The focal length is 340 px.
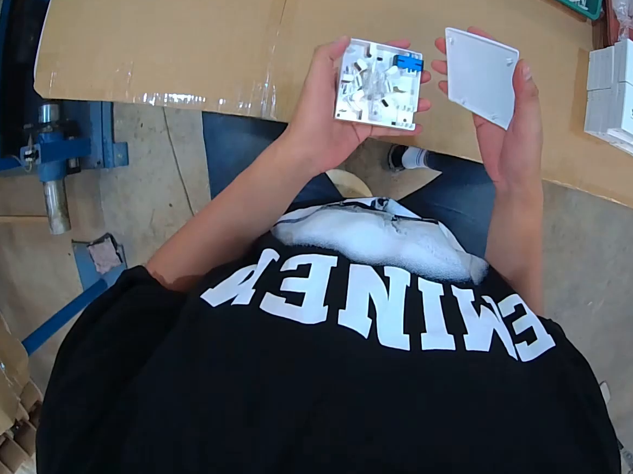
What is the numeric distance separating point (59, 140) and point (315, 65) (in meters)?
1.324

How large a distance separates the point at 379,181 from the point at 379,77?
3.130ft

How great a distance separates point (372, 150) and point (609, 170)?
83.3 cm

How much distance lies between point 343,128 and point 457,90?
131mm

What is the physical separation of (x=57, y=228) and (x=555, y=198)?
2.131 m

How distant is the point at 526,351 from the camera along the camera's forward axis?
0.254 metres

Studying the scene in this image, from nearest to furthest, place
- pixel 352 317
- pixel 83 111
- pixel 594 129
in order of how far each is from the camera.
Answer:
pixel 352 317 → pixel 594 129 → pixel 83 111

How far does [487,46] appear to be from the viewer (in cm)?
23.2

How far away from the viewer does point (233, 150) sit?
20.28 inches

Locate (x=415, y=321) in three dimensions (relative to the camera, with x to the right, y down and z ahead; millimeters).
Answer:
(79, 69, 254)

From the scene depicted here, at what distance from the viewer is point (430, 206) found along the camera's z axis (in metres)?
0.555

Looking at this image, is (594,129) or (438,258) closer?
(438,258)

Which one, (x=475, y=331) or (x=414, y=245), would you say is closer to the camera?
(x=475, y=331)

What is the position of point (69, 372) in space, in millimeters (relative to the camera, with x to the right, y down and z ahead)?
(-1385, 794, 1382)

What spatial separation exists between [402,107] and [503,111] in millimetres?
108

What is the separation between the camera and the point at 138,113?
1204mm

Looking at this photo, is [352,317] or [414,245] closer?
[352,317]

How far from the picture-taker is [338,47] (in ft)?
0.892

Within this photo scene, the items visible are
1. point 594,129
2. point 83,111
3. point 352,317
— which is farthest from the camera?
point 83,111

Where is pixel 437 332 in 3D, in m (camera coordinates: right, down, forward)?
(0.093, 0.076, 0.242)

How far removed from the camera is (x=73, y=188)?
4.202 ft

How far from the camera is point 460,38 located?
0.836 feet

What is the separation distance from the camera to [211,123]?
0.559 meters
